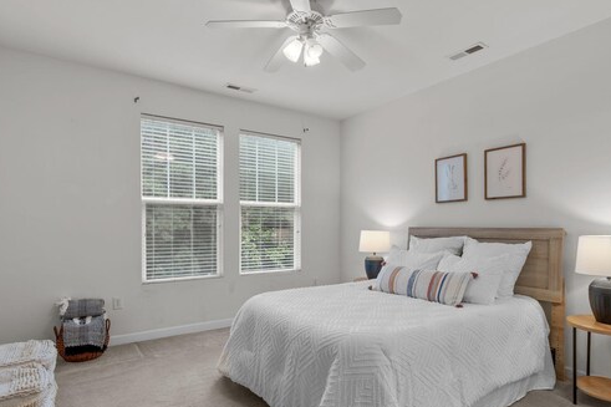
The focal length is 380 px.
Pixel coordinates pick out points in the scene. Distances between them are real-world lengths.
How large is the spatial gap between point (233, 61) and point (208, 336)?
2.74 meters

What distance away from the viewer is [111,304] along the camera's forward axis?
3759 mm

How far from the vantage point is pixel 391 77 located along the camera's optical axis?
12.4 ft

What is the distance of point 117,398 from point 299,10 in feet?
9.19

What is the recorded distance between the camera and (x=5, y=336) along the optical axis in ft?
10.8

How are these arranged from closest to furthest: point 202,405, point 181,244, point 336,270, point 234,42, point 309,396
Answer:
point 309,396
point 202,405
point 234,42
point 181,244
point 336,270

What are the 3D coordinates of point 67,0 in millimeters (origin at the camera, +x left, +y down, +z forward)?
(1556, -1329, 2672)

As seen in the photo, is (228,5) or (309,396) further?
(228,5)

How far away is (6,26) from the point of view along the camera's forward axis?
10.0 feet

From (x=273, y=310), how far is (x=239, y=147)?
2565 mm

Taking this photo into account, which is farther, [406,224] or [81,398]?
[406,224]

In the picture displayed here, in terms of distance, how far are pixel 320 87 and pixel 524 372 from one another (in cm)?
321

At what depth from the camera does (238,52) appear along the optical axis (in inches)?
130

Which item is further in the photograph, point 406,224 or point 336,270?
point 336,270

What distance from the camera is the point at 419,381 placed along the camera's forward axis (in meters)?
1.80

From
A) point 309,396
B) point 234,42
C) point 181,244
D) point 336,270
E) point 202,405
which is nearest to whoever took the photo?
point 309,396

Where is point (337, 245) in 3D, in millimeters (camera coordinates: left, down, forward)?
(-467, 604, 5272)

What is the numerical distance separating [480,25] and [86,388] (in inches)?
153

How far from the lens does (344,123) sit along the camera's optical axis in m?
5.32

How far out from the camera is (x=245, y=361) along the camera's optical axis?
2542 millimetres

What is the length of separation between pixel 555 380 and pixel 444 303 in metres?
1.10

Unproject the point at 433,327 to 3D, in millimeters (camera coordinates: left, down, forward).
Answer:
(-709, 687, 2001)

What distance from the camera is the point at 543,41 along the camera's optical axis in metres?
2.99
